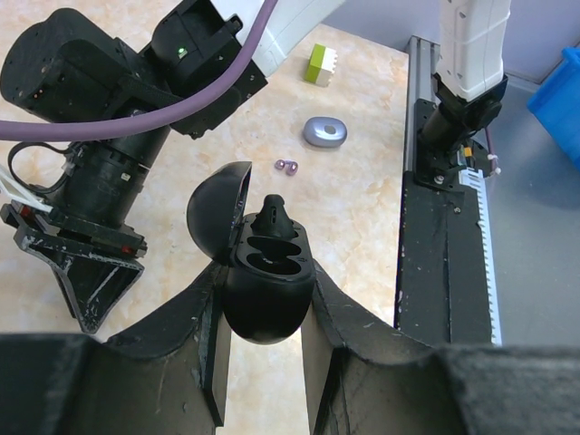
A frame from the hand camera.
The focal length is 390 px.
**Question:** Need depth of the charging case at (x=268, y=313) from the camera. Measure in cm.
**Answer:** 10.2 cm

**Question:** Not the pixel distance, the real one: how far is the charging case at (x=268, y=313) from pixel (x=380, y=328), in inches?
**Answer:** 1.2 in

